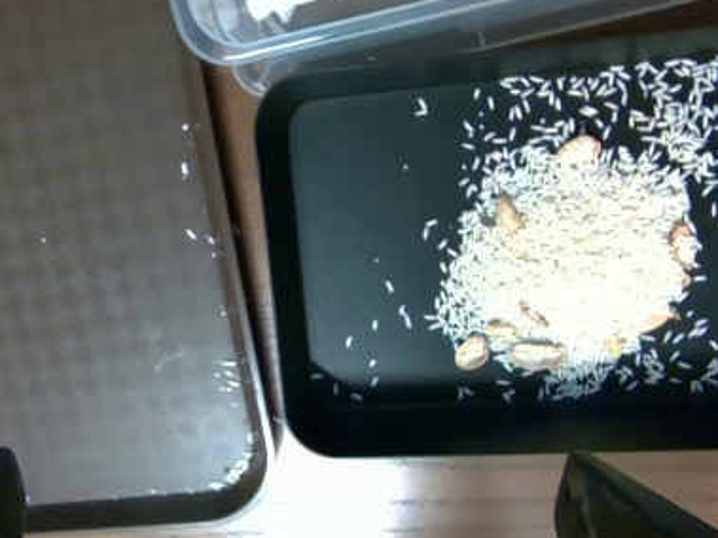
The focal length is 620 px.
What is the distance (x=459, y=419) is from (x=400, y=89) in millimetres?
175

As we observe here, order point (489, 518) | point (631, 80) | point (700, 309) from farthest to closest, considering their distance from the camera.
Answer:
point (489, 518), point (700, 309), point (631, 80)

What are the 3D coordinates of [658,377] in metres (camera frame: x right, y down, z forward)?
(0.152, 0.056, 0.335)

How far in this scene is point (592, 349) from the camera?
330 millimetres

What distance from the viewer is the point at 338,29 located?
212 millimetres

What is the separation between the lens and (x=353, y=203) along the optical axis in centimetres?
32.1

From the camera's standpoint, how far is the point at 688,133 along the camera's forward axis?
0.310 meters

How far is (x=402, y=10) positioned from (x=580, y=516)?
0.169 m

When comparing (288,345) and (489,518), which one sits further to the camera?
(489,518)

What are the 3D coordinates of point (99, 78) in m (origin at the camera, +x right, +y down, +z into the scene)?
(-0.137, -0.101, 0.311)

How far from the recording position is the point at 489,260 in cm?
32.4

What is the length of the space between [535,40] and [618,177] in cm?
7.7

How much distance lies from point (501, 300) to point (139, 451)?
225mm

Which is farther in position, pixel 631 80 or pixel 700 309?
pixel 700 309

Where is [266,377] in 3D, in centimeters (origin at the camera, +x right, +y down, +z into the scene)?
(-5.3, 6.1, 34.2)

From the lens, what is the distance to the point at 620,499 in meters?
0.090

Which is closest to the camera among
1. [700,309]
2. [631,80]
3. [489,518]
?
[631,80]

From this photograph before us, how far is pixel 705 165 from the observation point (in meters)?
0.312

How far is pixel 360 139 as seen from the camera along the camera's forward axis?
1.034 ft

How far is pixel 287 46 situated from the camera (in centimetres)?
21.1

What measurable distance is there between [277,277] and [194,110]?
97mm

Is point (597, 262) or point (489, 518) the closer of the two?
point (597, 262)

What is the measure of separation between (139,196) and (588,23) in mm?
237
